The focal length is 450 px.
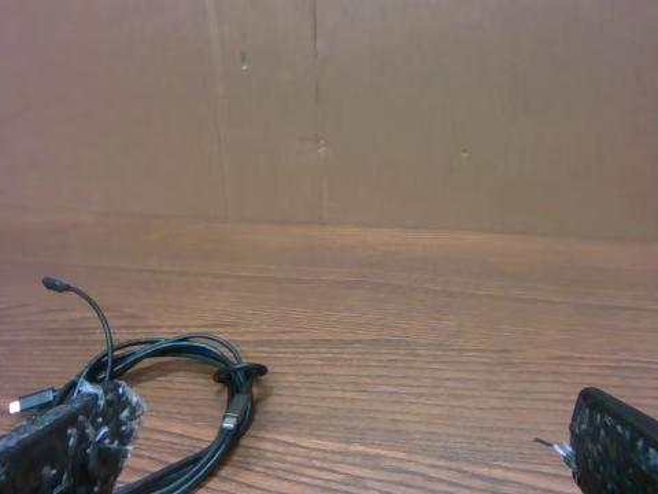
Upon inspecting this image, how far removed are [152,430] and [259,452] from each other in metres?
0.083

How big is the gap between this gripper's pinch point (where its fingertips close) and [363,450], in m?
0.230

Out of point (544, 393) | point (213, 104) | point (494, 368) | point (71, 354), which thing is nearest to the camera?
point (544, 393)

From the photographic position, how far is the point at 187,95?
2.027 ft

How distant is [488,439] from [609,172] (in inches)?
15.61

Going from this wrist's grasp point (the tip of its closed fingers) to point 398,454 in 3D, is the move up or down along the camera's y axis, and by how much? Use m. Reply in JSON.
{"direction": "down", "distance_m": 0.104}

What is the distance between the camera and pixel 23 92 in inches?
26.55

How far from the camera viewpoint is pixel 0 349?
0.427 metres

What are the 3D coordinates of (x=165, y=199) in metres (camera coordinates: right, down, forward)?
(-0.248, -0.072, 0.694)

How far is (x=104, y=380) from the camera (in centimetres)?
35.6

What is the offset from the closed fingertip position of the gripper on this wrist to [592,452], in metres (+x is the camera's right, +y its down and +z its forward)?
(0.046, 0.006, -0.010)

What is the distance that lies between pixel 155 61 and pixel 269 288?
35.8 cm

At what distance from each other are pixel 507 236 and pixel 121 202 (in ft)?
1.907

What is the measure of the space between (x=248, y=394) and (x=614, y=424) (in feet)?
0.949

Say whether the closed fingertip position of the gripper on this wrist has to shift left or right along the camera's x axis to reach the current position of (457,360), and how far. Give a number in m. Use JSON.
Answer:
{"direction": "right", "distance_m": 0.103}

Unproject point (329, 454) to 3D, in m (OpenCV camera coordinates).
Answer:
(0.001, 0.139, 0.299)

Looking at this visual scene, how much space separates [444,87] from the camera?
21.02 inches

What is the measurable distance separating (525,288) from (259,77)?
419mm

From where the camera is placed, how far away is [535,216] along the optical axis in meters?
0.569

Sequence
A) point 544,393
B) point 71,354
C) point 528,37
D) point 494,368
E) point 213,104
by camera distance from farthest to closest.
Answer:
1. point 213,104
2. point 528,37
3. point 71,354
4. point 494,368
5. point 544,393

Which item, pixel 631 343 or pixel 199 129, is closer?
pixel 631 343

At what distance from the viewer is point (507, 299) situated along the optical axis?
0.447 metres

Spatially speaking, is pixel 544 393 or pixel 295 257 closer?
pixel 544 393

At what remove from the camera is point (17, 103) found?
0.684m

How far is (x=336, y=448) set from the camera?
11.96 inches

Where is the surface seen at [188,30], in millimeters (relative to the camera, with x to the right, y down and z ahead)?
(-180, -279, 582)

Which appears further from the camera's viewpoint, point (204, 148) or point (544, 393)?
point (204, 148)
